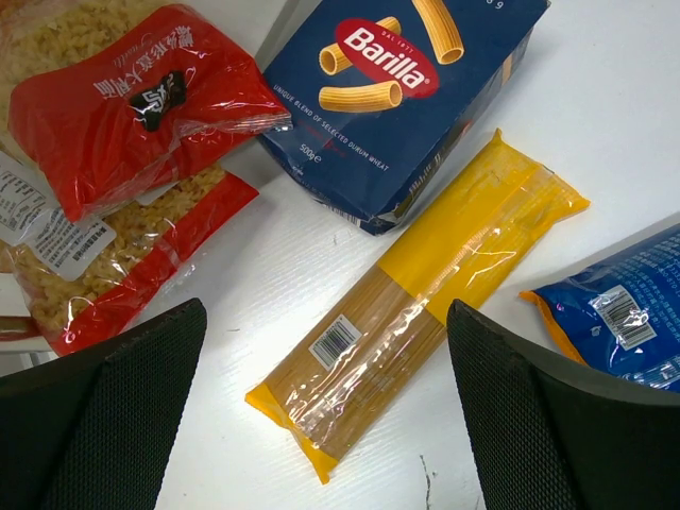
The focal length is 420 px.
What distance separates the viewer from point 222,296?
367 millimetres

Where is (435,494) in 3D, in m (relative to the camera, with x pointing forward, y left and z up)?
(0.312, -0.072, -0.178)

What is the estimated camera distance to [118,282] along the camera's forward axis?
0.269 metres

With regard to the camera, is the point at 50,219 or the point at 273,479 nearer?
the point at 50,219

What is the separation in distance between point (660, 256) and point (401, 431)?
0.220 metres

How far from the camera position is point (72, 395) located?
7.6cm

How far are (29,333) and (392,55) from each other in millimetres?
308

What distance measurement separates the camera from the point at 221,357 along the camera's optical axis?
0.358 metres

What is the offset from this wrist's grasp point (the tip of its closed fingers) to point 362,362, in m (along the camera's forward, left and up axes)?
(0.161, -0.023, -0.060)

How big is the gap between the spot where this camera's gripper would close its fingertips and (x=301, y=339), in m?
0.208

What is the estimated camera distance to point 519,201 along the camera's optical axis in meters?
0.309

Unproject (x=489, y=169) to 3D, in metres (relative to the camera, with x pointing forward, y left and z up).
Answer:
(0.319, -0.114, 0.069)

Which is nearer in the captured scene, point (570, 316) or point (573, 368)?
point (573, 368)

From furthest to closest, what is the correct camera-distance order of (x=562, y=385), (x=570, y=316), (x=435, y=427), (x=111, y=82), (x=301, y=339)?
(x=301, y=339), (x=435, y=427), (x=570, y=316), (x=111, y=82), (x=562, y=385)

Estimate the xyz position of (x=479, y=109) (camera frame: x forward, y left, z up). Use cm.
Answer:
(31.4, -10.6, 11.3)

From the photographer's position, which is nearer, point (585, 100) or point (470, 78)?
point (470, 78)

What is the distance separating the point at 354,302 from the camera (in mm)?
325

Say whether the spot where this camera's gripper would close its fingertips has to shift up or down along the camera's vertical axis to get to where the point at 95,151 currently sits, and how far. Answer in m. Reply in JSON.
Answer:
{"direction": "up", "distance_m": 0.075}

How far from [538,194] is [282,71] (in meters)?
0.212

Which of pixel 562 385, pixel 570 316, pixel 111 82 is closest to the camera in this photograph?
pixel 562 385

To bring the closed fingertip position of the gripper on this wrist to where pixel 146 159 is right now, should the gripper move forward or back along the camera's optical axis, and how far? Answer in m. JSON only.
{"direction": "forward", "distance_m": 0.097}

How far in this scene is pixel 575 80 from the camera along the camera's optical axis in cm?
34.4

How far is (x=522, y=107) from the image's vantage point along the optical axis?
1.143 ft

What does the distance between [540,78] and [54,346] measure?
0.418m

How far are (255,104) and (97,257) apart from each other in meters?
0.143

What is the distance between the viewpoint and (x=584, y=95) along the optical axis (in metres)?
0.341

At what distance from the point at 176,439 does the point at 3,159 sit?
0.813ft
